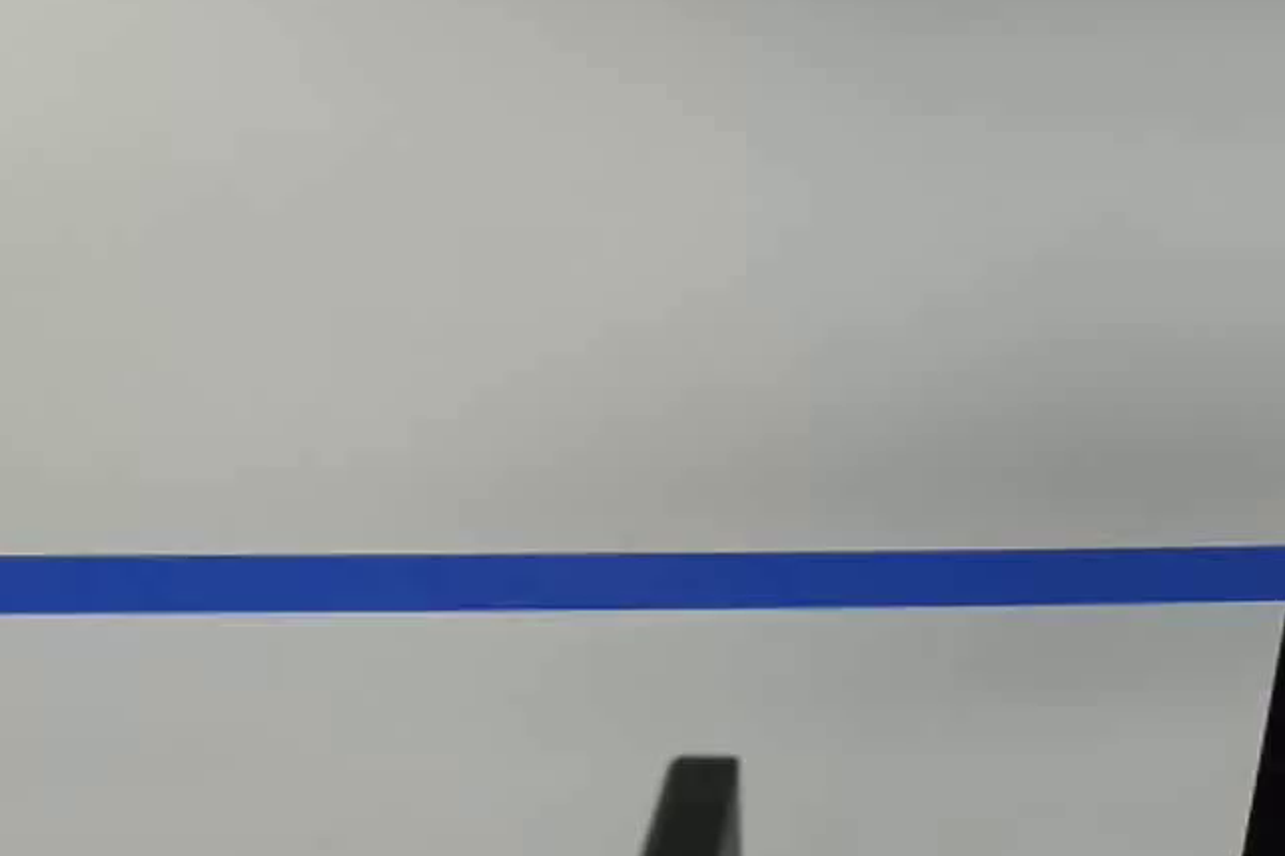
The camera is 19.4 in above the table.
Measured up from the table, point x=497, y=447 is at 0.0 in.
